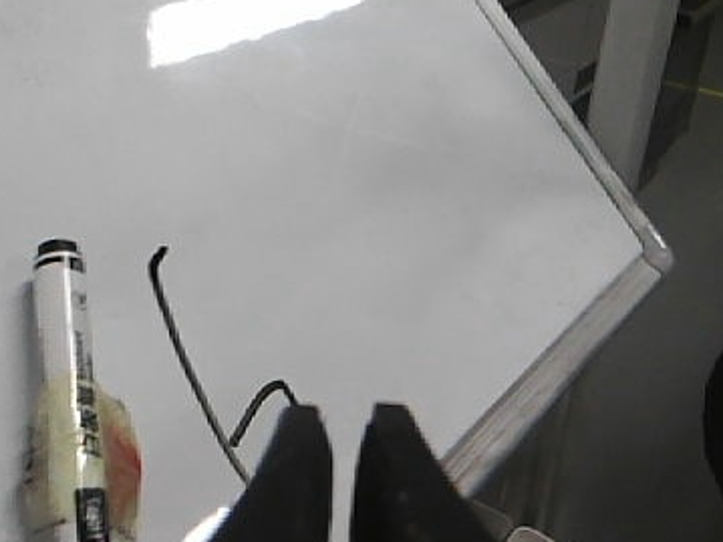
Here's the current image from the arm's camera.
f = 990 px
How far away does pixel column 369, row 343 sit from the point where this was shot in cm? Leave out the unit.
40.2
Out of pixel column 534, row 468 and pixel column 353, row 416, which is closer in?
pixel column 353, row 416
Report the depth value at pixel column 478, row 416. Answer in cm. Leave out the unit.
43.1
Say whether pixel column 91, row 15 is located less than 70 centimetres from the camera that shot this.
Yes.
In this image, which is closer: pixel column 254, row 39 or pixel column 21, row 85?
pixel column 21, row 85
I'm wondering how far pixel column 353, row 416 is from pixel column 369, row 343. Answer in cm. Leave out the unit.
3.4
